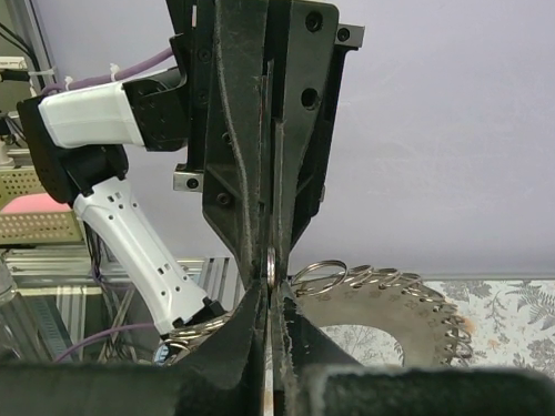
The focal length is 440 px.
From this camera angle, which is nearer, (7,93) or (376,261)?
(376,261)

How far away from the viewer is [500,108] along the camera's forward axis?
699mm

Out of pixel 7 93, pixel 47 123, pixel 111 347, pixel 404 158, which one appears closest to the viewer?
pixel 47 123

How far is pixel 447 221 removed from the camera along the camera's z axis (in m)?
0.809

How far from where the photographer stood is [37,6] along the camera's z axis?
2.066ft

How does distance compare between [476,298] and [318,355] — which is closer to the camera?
[318,355]

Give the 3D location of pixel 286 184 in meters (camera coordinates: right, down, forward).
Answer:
(0.004, -0.009, 0.167)

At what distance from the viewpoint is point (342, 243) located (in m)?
0.840

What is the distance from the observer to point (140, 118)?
348 millimetres

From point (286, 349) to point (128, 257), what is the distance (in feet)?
1.494

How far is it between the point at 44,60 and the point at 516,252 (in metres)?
0.890

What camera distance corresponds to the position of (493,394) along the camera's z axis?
3.2 cm

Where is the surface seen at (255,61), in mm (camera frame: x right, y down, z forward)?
(-9, -60, 182)

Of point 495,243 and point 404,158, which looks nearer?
point 404,158

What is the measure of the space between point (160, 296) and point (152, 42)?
381mm

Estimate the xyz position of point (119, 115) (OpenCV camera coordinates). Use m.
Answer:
(-0.136, -0.079, 0.376)

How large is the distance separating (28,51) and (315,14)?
61.3 centimetres

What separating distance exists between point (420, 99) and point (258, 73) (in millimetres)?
576

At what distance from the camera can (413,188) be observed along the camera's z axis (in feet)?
2.543

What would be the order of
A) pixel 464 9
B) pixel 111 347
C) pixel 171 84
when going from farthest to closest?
pixel 111 347, pixel 464 9, pixel 171 84

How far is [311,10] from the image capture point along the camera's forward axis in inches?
7.30

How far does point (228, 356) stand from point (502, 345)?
2.311 ft

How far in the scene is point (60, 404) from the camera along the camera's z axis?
0.031 metres
